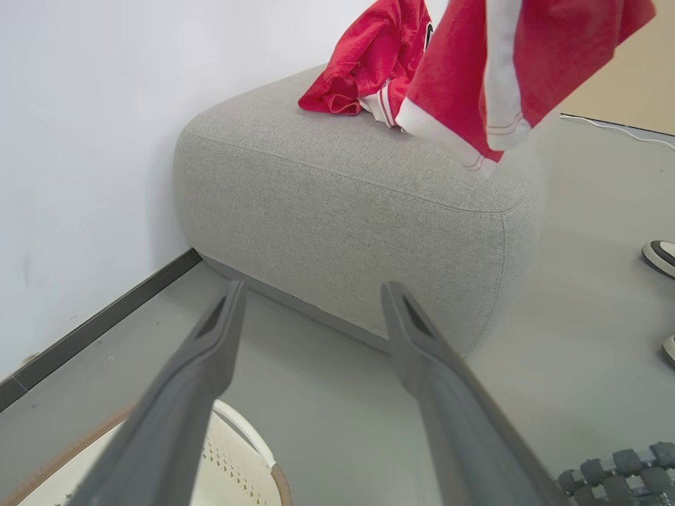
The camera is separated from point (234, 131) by 48.2 centimetres.
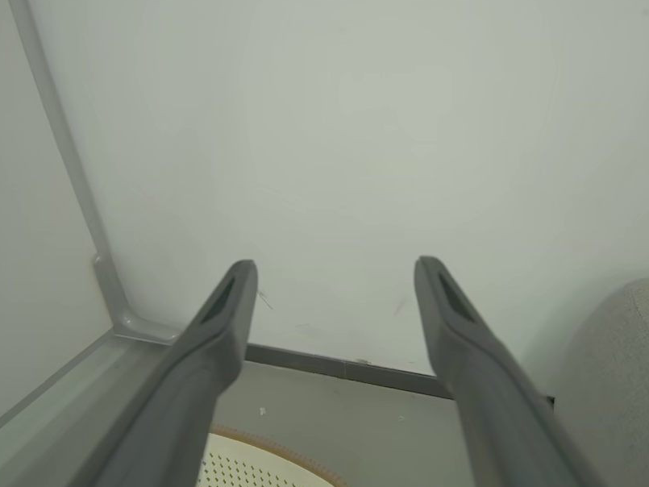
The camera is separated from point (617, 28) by 39.6 centimetres.
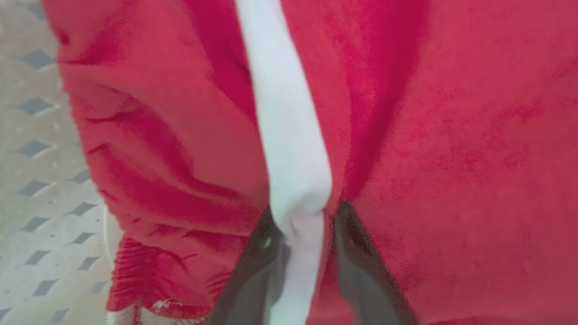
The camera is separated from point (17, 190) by 10.0 centimetres.
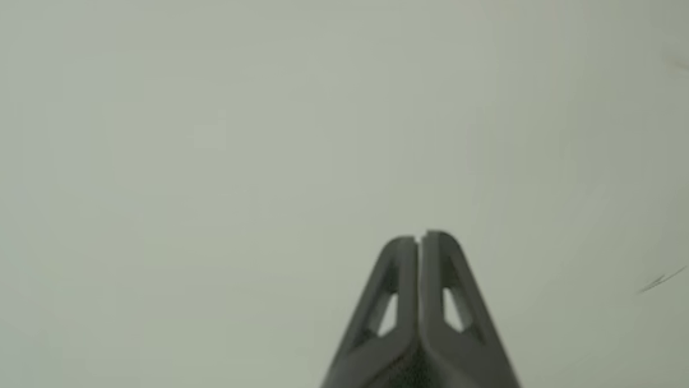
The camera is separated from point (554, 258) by 65.6 centimetres.
